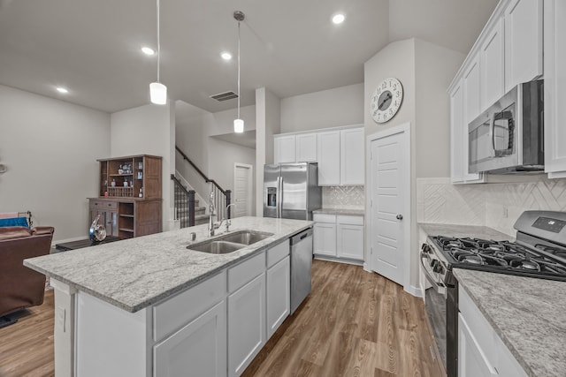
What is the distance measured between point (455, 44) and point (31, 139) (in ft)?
25.2

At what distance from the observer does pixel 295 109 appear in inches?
197

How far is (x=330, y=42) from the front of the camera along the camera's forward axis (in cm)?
320

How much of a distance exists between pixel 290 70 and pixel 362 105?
60.4 inches

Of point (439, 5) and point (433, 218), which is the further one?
point (433, 218)

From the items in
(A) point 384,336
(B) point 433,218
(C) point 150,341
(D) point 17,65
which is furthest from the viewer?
(D) point 17,65

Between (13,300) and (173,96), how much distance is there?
421 cm

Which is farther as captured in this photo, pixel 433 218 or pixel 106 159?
pixel 106 159

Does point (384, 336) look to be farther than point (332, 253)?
No

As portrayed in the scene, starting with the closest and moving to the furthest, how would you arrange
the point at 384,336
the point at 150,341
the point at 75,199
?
the point at 150,341 → the point at 384,336 → the point at 75,199

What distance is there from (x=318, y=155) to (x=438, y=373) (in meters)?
3.37

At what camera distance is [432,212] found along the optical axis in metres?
2.83

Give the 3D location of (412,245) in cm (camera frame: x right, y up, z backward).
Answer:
(163, -71, -290)

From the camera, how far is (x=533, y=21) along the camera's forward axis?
1161 millimetres

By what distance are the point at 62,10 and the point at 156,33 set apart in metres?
0.93

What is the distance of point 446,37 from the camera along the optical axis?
268cm

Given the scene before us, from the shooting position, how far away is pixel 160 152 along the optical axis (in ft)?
17.5

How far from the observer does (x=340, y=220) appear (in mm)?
3998

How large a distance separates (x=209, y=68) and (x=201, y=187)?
134 inches

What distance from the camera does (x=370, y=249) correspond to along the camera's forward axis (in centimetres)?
359

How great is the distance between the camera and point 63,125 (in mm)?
5344

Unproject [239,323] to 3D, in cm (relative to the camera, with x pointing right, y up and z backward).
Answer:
(-29, -89, -152)

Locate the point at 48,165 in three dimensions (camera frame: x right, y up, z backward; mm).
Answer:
(-5194, 509, -5105)
